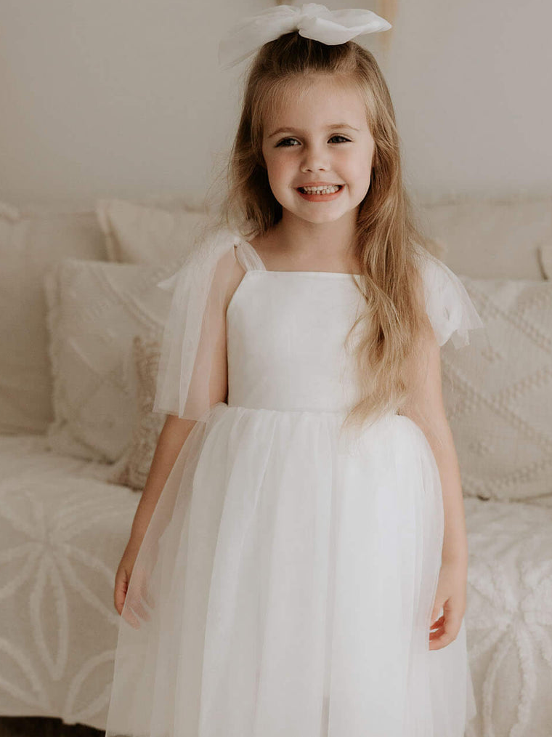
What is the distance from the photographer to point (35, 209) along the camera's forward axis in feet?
7.15

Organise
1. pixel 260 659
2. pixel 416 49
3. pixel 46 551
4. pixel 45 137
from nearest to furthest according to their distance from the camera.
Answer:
pixel 260 659 < pixel 46 551 < pixel 416 49 < pixel 45 137

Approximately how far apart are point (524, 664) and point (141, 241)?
1099 millimetres

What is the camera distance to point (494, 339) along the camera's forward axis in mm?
1492

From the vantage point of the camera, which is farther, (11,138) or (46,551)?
(11,138)

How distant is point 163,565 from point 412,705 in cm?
31

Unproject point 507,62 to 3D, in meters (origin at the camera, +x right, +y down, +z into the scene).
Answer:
(0.44, -0.57, 1.83)

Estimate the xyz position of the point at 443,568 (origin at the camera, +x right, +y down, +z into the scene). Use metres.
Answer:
(0.19, 0.22, 1.05)

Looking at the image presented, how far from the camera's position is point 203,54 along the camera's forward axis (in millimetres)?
2078

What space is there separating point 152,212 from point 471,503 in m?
0.86

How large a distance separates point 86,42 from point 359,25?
135cm

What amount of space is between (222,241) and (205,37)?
1.14 meters

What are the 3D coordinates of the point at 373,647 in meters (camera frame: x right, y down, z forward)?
(0.10, 0.28, 0.94)

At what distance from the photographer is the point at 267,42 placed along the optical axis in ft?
3.44

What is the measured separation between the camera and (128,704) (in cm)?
107

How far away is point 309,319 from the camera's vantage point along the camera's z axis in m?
1.01

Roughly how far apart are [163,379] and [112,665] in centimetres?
49

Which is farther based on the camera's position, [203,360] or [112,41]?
[112,41]

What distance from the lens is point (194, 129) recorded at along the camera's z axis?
211 cm

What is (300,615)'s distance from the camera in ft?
3.11

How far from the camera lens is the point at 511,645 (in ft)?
3.74

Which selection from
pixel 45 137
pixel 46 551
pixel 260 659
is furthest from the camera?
pixel 45 137
